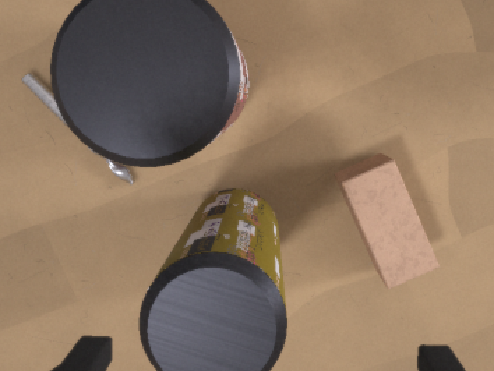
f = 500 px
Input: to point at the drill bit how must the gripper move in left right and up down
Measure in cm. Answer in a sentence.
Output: The end effector points straight at the drill bit after shifting 12.9 centimeters to the left and 6.0 centimeters up.
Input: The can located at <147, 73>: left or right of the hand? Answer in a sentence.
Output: Relative to the end effector, the can located at <147, 73> falls on the left.
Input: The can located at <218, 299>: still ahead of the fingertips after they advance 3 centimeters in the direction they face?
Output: yes
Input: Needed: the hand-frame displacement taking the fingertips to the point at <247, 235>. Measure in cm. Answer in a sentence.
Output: The TCP reaches the point at <247, 235> after a tool-frame translation of 0.8 centimeters to the left, 0.8 centimeters up and 7.7 centimeters forward.
